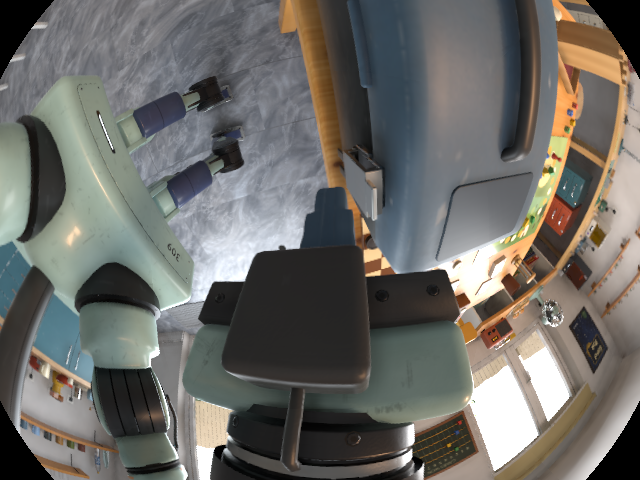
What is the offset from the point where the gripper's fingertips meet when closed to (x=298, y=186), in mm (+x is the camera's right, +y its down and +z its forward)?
(-123, -255, 954)

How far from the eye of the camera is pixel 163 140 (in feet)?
2.537

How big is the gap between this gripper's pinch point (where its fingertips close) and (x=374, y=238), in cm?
9.0

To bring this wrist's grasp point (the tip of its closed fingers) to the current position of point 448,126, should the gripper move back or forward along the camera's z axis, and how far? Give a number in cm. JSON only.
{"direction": "back", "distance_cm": 5.6}

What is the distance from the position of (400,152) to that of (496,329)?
67.36 inches

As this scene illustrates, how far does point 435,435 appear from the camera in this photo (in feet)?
2.786

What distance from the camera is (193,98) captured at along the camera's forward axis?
0.374 metres

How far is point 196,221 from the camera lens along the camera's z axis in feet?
3.614

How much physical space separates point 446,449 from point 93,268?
5.997ft

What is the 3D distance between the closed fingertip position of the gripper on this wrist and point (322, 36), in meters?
0.214

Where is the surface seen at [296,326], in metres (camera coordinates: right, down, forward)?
(-0.005, 0.018, 0.041)

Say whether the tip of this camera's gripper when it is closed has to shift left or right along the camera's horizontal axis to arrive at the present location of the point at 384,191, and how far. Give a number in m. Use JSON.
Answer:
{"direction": "right", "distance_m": 0.041}

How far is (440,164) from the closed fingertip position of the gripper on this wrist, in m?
0.080

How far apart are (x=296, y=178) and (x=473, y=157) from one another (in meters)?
1.022

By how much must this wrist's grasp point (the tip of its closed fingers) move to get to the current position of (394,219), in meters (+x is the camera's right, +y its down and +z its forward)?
(0.049, 0.010, 0.006)

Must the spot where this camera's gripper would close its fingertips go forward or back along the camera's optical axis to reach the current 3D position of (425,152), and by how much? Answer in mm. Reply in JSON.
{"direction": "back", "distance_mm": 46}

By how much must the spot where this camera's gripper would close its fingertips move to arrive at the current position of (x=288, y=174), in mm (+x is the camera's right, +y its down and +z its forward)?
(-170, -306, 899)

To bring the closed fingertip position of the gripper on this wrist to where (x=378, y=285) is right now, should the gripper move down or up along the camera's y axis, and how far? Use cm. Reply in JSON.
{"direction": "down", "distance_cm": 4.2}

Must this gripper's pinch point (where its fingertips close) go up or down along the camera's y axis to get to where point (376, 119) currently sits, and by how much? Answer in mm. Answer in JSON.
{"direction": "up", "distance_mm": 59}

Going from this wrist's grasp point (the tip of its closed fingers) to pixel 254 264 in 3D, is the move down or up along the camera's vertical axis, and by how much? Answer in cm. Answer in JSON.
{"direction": "down", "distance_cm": 3.3}
